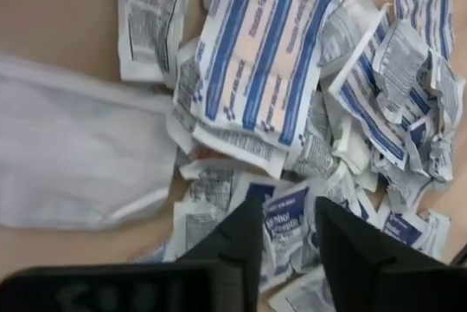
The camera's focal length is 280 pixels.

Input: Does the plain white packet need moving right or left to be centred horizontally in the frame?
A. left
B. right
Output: B
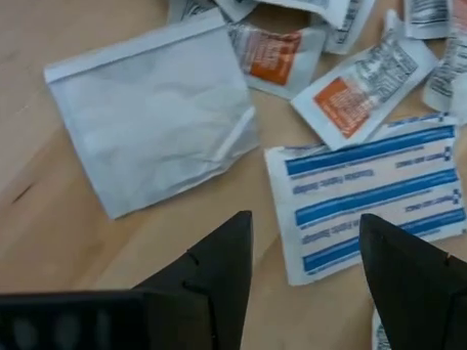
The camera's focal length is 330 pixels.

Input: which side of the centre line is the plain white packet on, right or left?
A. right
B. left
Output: B
